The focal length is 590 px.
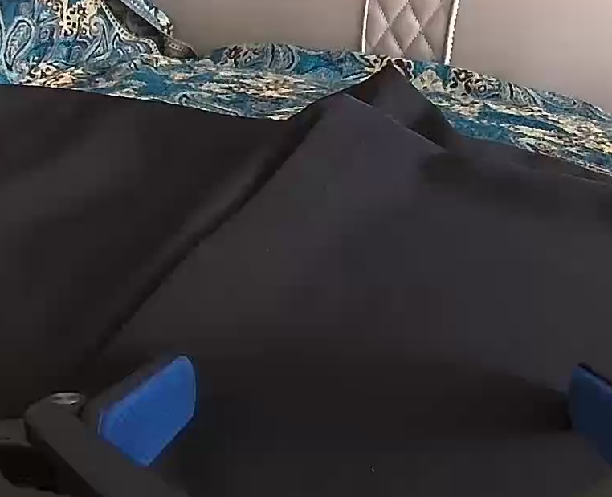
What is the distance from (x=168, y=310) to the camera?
17.1 cm

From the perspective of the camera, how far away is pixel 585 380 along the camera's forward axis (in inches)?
4.88

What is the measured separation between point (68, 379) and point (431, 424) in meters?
0.096

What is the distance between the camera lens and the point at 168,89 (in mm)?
408

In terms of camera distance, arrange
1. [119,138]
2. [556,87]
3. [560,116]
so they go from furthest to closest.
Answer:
[556,87]
[560,116]
[119,138]

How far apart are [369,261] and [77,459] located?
4.80 inches

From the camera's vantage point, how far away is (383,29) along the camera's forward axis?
0.522 m

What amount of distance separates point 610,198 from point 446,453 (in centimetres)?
13.0

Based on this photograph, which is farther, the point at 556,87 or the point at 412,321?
the point at 556,87

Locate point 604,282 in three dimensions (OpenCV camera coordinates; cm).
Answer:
(9.2, 1.1, 16.9)

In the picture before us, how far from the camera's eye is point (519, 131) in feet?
1.083

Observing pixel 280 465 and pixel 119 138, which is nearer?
pixel 280 465

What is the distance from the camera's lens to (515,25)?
0.479 m

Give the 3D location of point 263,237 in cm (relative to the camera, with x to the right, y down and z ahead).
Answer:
(-1.4, -0.4, 18.9)

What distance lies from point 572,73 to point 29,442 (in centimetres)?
51.3

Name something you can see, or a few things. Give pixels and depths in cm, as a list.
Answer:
- pants (393,254): 18.5 cm

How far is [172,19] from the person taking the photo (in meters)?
0.613

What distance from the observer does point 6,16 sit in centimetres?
46.7
